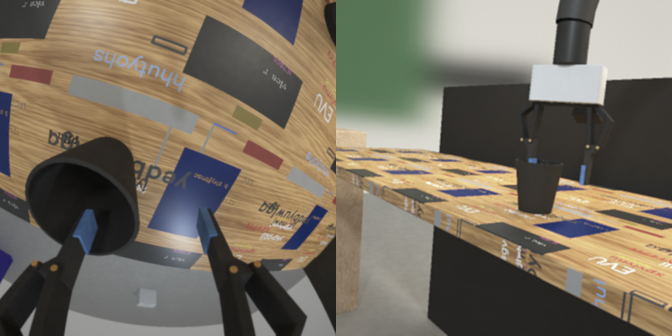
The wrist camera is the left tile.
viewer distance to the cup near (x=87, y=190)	16 centimetres
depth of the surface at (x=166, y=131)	16 centimetres
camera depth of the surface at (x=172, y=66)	14 centimetres
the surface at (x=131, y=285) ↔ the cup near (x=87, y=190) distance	228 centimetres
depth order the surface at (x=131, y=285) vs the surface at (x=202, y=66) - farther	the surface at (x=131, y=285)
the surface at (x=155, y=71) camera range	14 centimetres
